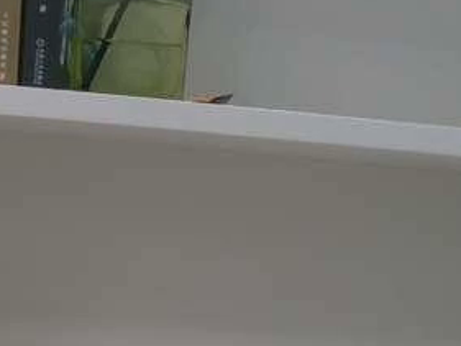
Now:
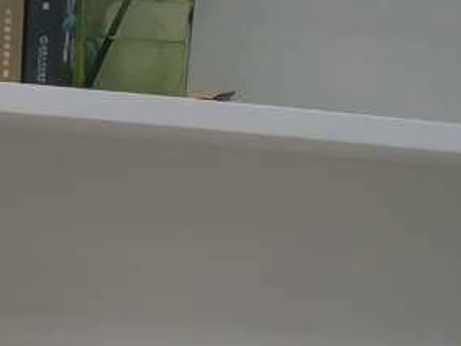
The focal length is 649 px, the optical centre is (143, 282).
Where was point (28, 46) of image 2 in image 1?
[25, 49]
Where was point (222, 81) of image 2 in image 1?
[219, 83]
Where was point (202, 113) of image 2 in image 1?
[201, 116]
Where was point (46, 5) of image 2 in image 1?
[43, 8]
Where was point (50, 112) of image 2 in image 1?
[47, 115]
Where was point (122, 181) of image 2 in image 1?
[119, 183]
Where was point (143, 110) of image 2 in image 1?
[140, 113]
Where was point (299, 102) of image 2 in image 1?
[296, 105]
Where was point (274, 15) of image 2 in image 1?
[272, 18]
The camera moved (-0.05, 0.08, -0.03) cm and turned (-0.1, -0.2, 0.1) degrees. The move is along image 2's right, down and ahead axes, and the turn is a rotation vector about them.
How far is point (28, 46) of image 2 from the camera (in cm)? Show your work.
Same point in image 1: (25, 49)
Lens distortion: small
With the camera's turn undone = (25, 49) rotated by (0.1, 0.2, -0.1) degrees = (27, 48)
Parallax in y = 48 - 46 = 2 px, too small to triangulate
Depth by eye: about 43.8 cm
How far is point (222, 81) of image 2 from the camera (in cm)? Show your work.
Same point in image 1: (219, 83)
Lens distortion: small
With the camera's turn undone = (219, 83) rotated by (0.1, 0.2, -0.1) degrees = (221, 82)
Parallax in x = 221 - 222 = -1 px, too small to triangulate
Depth by eye: about 63.2 cm
